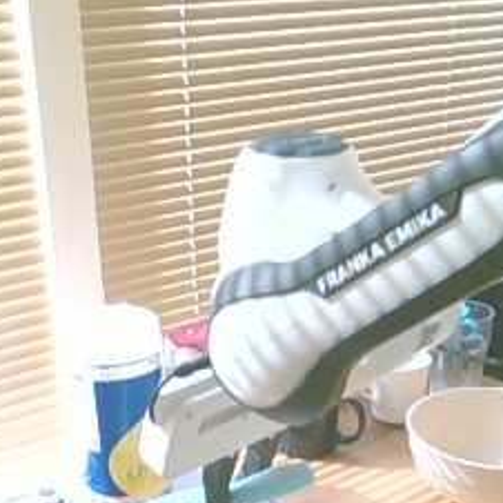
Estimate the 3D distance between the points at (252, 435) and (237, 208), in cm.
20.1
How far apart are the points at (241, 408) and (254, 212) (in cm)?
17.0
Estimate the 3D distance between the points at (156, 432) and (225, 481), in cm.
10.8
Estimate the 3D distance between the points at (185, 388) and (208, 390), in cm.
1.7
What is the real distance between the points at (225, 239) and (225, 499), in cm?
24.6
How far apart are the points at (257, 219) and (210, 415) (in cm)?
16.0
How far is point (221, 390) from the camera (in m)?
0.660
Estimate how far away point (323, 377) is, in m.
0.492
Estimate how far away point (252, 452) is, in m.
0.758
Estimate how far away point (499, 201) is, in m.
0.402
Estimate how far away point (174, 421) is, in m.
0.647
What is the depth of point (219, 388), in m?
0.659
